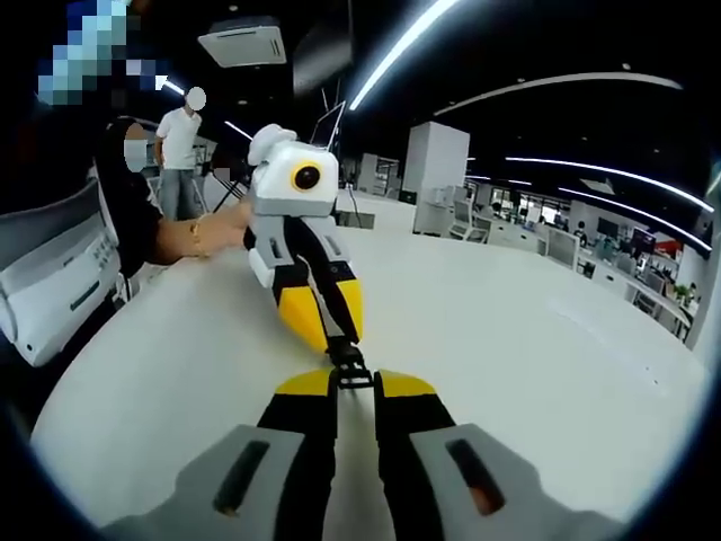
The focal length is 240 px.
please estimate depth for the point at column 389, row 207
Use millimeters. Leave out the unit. 2095
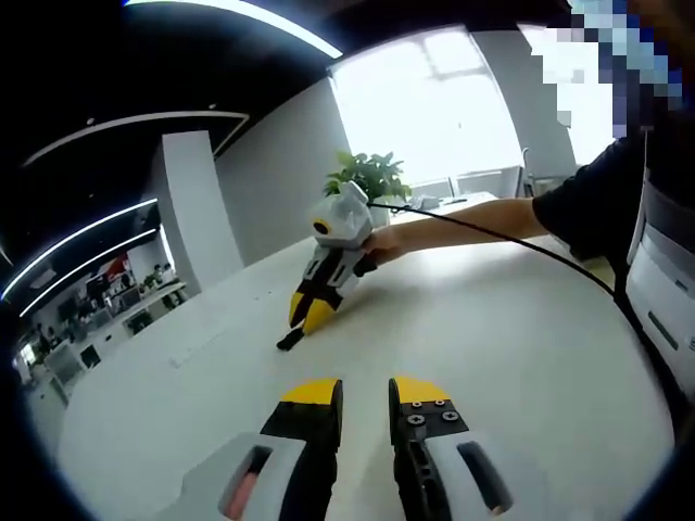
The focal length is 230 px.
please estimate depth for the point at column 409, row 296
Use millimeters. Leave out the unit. 316
